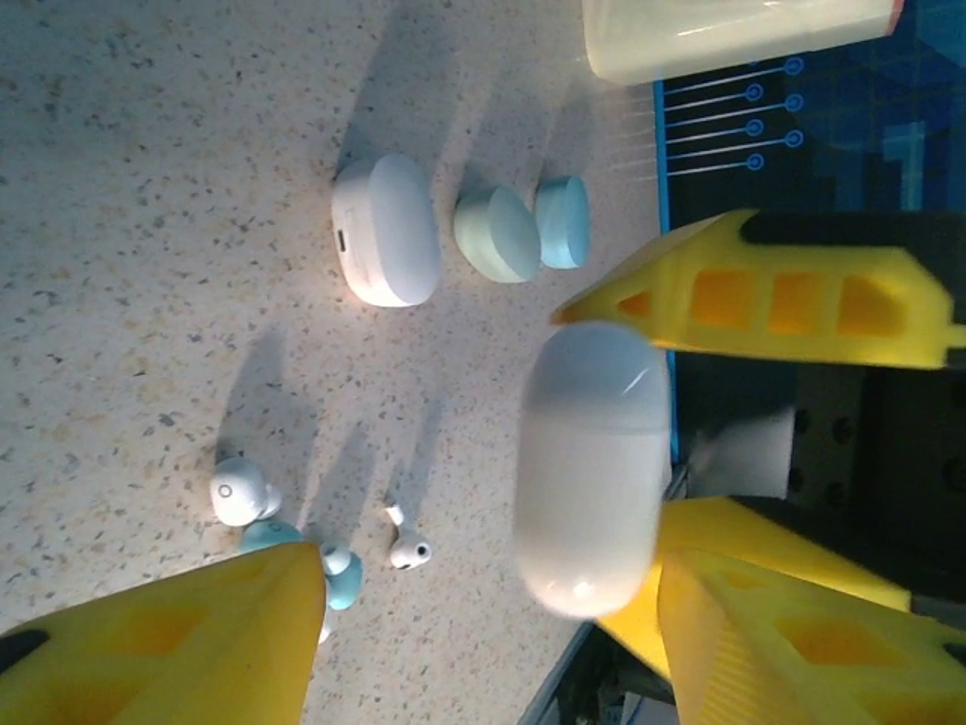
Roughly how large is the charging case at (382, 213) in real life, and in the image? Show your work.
Actual size ≈ 5.4 cm
Endpoints: (373, 160), (399, 305)
Size in the image = √((399 - 373)² + (305 - 160)²) = 147 px
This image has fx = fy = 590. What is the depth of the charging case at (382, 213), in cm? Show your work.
Distance from the camera = focal length × actual size / size in the image = 590 × 5.4 / 147 = 21.7 cm
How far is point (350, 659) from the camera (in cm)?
24.1
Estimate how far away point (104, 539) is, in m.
0.159
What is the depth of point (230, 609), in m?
0.069
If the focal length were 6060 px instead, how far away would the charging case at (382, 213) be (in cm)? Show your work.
Distance from the camera = focal length × actual size / size in the image = 6060 × 5.4 / 147 = 222.6 cm
